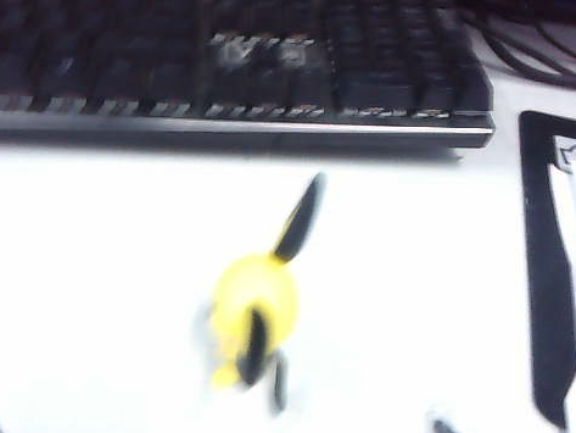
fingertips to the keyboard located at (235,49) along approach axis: 22 cm
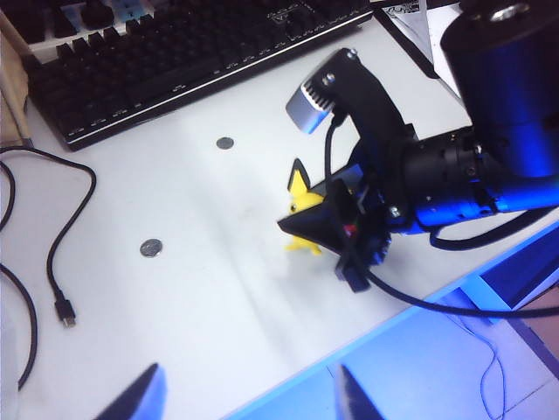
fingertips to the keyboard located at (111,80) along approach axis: 38 cm
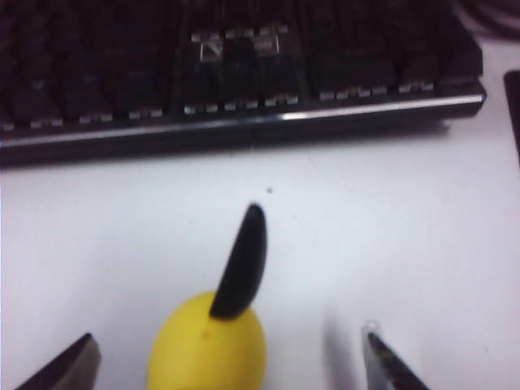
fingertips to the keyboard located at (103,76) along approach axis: 11 cm
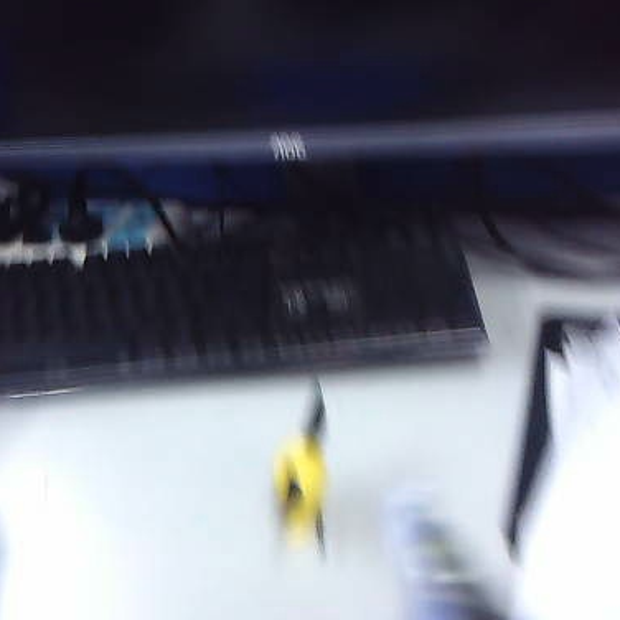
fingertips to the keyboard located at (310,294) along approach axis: 36 cm
